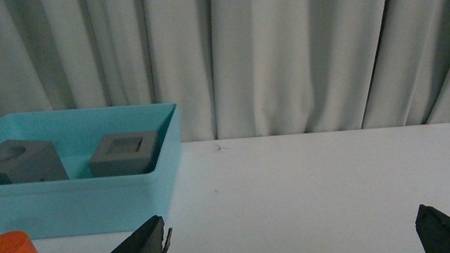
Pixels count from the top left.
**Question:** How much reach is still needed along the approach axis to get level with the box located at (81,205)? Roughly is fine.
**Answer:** 25 cm

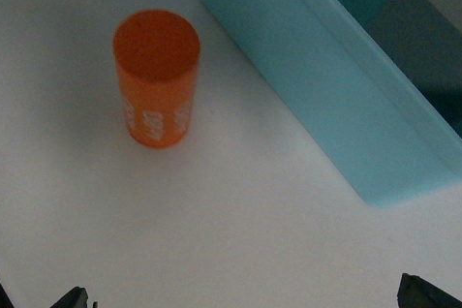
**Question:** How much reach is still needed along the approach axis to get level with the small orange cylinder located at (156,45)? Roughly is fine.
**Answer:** 14 cm

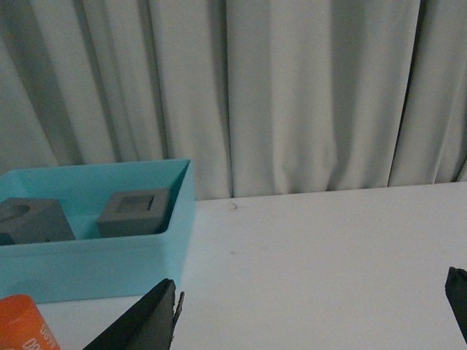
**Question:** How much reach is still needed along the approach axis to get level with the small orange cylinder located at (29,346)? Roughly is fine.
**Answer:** 15 cm

